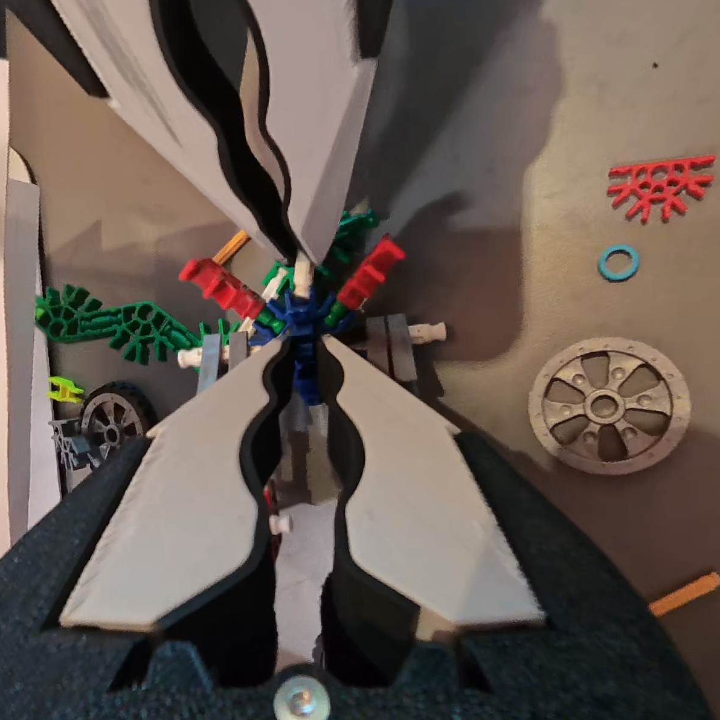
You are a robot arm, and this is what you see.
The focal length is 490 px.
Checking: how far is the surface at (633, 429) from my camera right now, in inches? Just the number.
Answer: 5.5
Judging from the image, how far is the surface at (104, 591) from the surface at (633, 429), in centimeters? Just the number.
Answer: 13.5
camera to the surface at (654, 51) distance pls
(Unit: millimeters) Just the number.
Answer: 142
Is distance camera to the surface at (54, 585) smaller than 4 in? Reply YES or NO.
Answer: YES
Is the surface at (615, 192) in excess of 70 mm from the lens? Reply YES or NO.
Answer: YES
